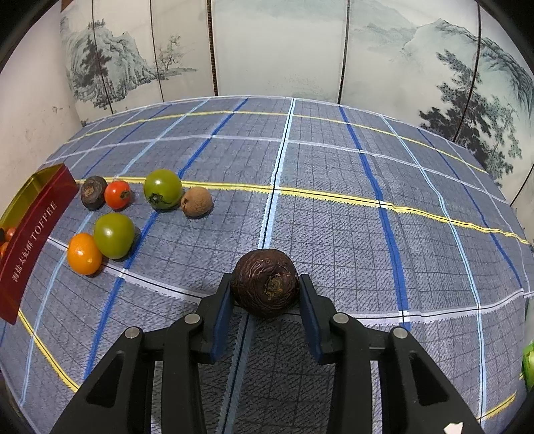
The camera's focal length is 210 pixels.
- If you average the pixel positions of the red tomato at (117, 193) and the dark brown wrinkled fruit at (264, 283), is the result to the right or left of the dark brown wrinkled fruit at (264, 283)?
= left
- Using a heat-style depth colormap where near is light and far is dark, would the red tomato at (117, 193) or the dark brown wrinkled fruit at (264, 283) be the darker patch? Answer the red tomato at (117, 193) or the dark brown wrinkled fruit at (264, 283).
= the red tomato
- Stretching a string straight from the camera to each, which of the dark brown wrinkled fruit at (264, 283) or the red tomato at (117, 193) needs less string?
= the dark brown wrinkled fruit
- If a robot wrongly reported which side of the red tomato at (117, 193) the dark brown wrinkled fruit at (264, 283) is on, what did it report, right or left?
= left
